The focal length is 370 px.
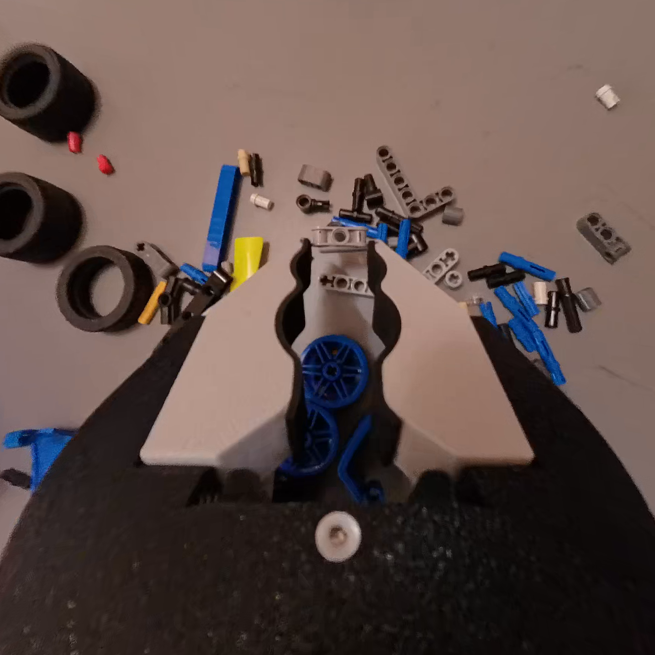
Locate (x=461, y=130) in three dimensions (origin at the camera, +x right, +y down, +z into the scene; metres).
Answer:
(0.066, -0.097, 0.166)

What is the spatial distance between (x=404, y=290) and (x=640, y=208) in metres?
0.14

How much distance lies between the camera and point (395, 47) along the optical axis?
0.560ft

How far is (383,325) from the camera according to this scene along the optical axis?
10.9cm

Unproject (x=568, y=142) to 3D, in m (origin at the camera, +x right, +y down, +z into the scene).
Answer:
(0.114, -0.088, 0.158)

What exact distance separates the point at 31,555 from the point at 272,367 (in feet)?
0.15

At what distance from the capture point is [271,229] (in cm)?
18.2

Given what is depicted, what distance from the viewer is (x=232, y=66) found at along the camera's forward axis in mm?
185

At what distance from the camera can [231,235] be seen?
0.609 ft

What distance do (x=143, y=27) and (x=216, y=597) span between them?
265mm

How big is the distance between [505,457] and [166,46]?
25.0 cm

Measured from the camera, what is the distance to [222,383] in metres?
0.08

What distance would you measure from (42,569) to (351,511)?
4.2 cm

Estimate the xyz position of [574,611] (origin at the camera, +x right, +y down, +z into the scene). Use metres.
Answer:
(0.029, 0.033, 0.047)

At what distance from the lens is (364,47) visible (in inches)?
6.82

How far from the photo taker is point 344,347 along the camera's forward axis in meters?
0.16

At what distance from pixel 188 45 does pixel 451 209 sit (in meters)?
0.17

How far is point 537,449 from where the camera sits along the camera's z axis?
6.7 cm
